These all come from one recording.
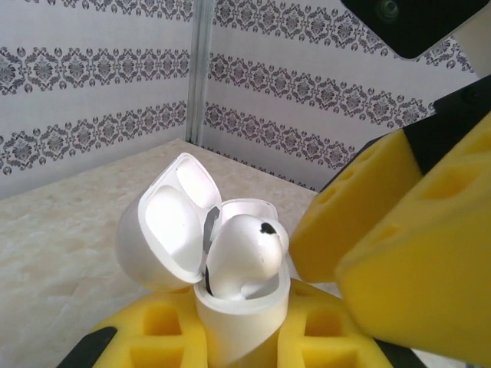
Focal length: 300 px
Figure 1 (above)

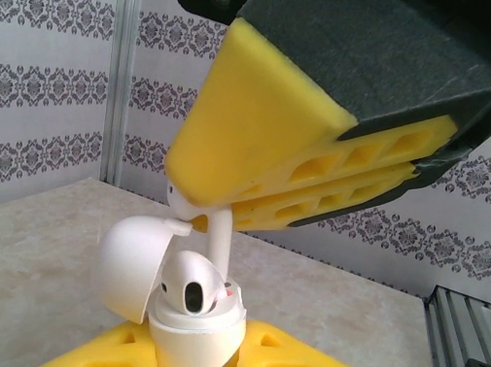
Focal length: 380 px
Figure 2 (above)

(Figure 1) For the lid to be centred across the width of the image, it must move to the right.
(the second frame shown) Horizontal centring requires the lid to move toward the right.
